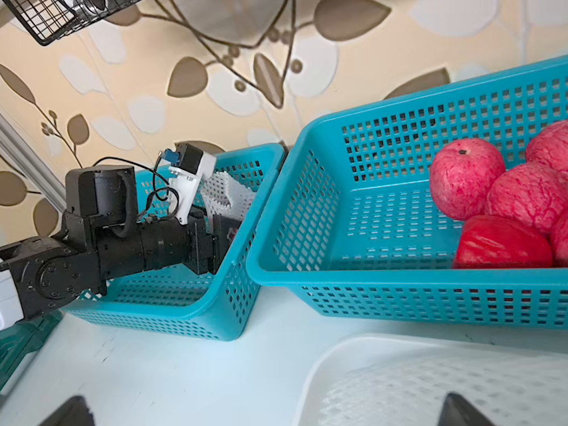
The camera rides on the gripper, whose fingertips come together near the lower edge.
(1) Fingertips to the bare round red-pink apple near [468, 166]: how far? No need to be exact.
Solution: ~35 cm
